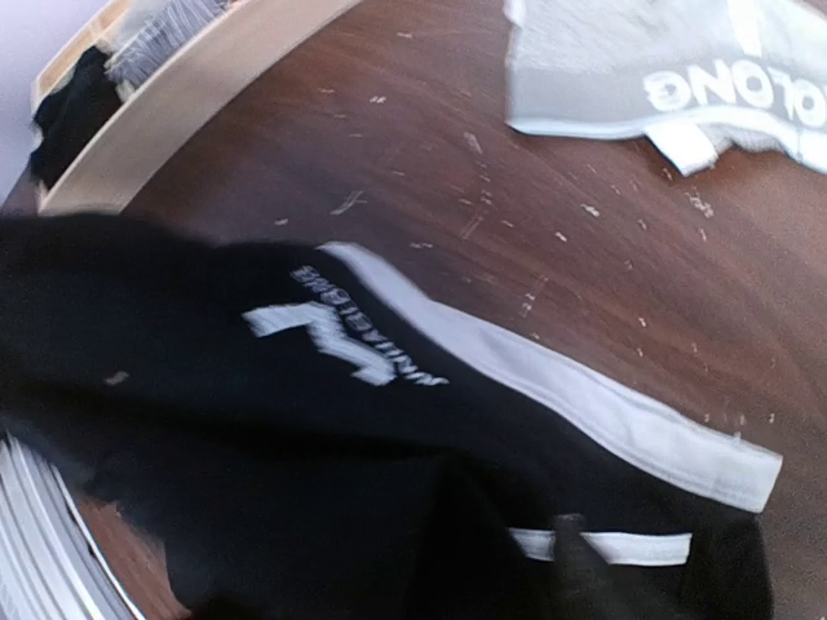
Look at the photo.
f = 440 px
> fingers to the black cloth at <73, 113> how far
0.319 m
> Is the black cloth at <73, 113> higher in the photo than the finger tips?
yes
